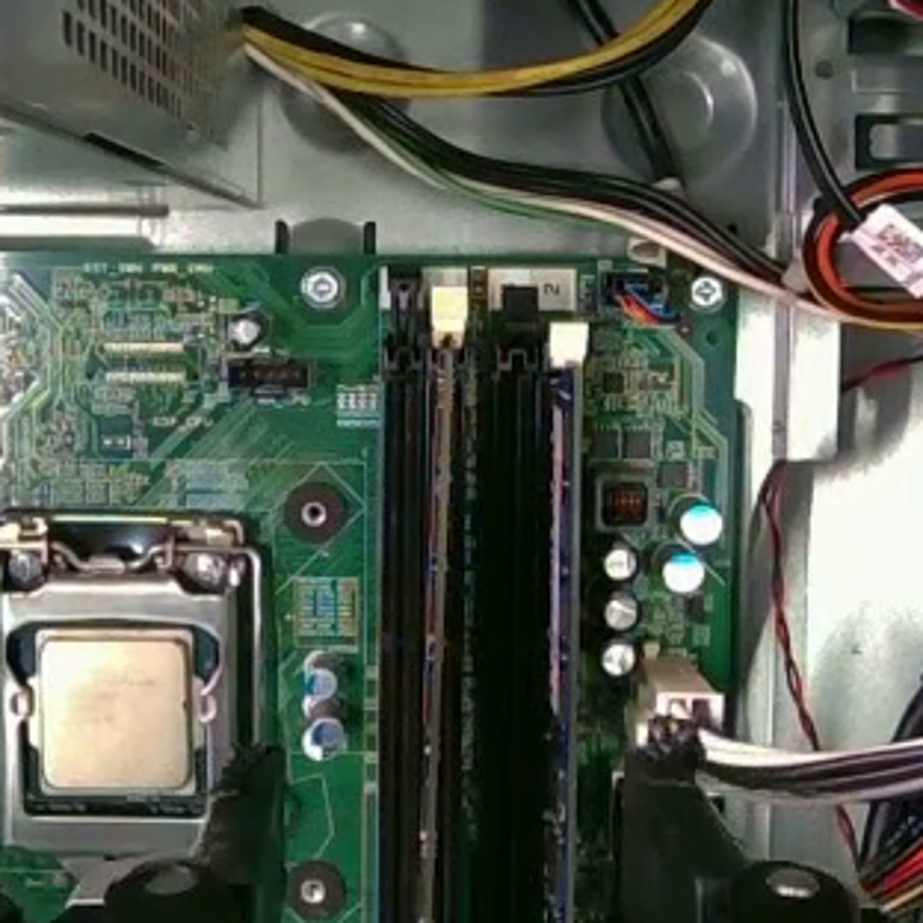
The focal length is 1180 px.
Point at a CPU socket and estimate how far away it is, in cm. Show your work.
Pixel: (128, 610)
Endpoints: (2, 686), (262, 679)
Size in the image = sqrt((262 - 2)^2 + (686 - 679)^2) = 260 px
Real size: about 4.9 cm
Depth = focal length * real size / size in the image = 1180 * 4.9 / 260 = 22.2 cm
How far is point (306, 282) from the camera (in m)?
0.223
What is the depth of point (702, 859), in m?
0.115
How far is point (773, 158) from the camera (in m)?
0.231
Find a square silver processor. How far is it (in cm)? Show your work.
Pixel: (113, 702)
Endpoints: (112, 628), (112, 794)
Size in the image = 794 - 628 = 166 px
Real size: about 3.2 cm
Depth = focal length * real size / size in the image = 1180 * 3.2 / 166 = 22.7 cm
